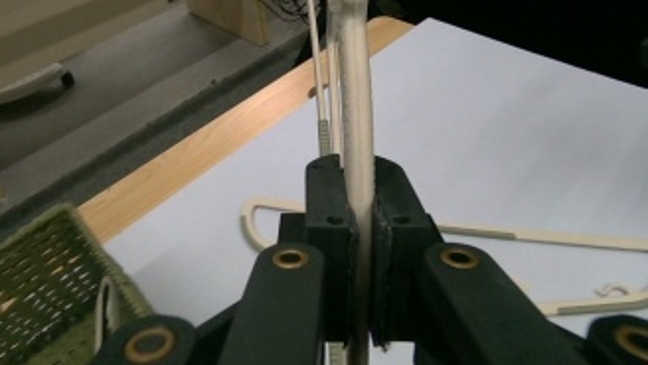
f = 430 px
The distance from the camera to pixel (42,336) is 14.8 inches.
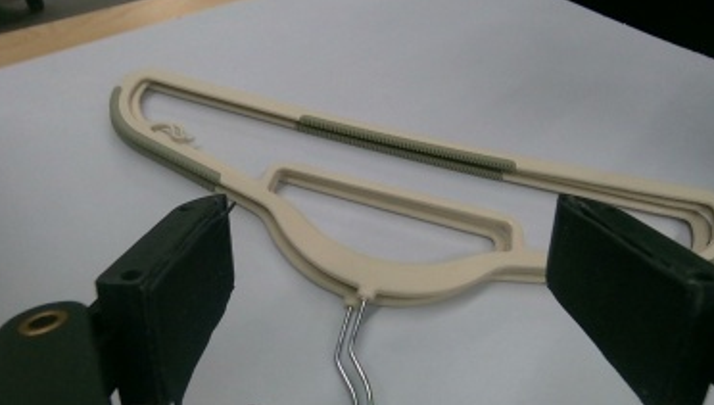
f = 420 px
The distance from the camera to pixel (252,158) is 10.7 inches.
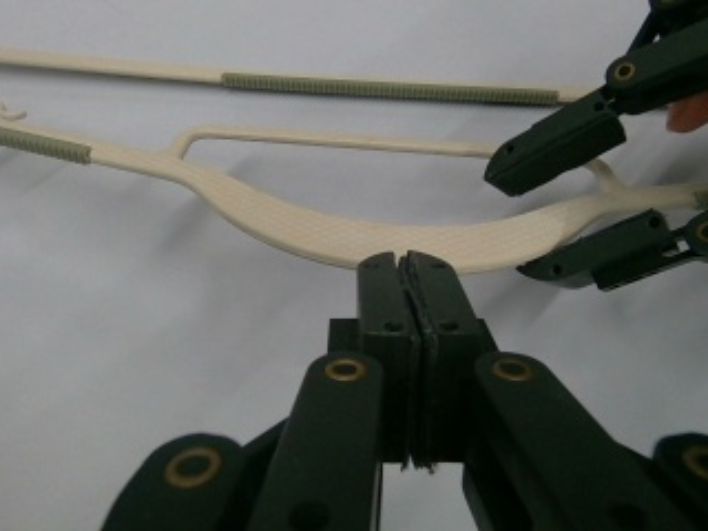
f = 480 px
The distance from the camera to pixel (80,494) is 5.8 inches.
